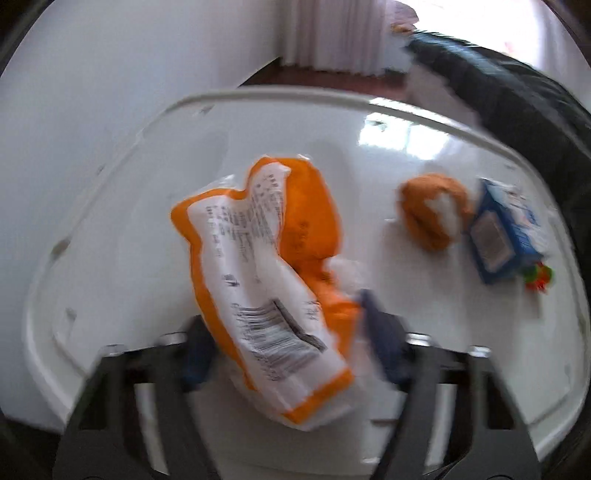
Depth reading at the surface at (182,290)? Use m.
Roughly 0.121m from the viewpoint.

What's the distance from my viewpoint to the white table at (110,221)? Use m.
0.149m or so.

In terms of distance from the camera, by what margin does the surface at (274,88) exceed the surface at (351,143)? Use m.
0.071m more distance.

